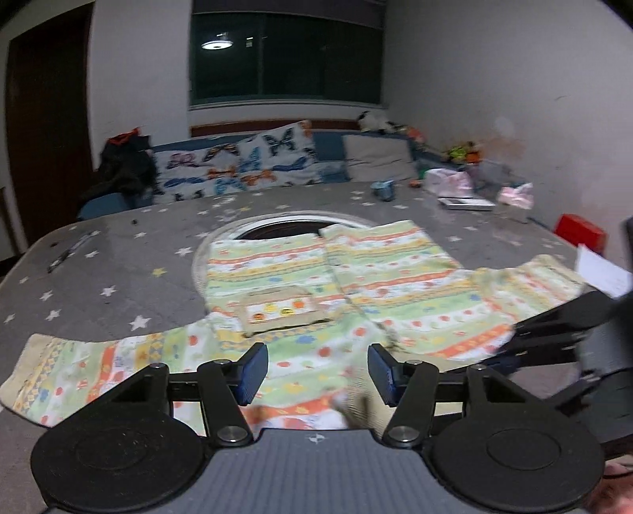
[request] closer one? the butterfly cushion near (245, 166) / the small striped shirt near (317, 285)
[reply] small striped shirt
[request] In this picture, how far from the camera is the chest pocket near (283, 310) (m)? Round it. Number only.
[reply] 0.29
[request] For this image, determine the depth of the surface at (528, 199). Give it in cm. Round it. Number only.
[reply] 59
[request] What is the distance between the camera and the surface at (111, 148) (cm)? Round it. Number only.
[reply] 139
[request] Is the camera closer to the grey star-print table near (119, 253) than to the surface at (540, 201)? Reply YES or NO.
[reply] YES
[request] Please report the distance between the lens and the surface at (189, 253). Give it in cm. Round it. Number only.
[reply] 40
